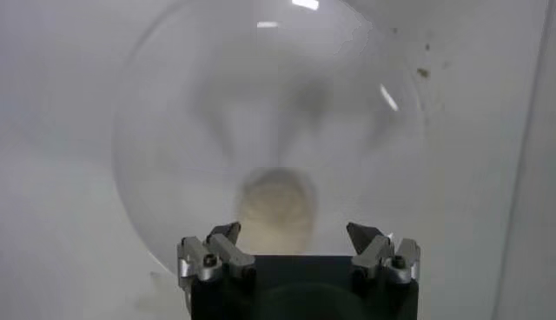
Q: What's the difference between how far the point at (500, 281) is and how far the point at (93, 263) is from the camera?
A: Subtracting the depth of the point at (93, 263) from that of the point at (500, 281) gives 2.5 inches.
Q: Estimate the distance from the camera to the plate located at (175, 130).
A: The estimated depth of the plate located at (175, 130) from the camera is 11.2 inches.
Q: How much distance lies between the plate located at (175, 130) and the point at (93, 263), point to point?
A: The distance separating the plate located at (175, 130) and the point at (93, 263) is roughly 6.3 inches.
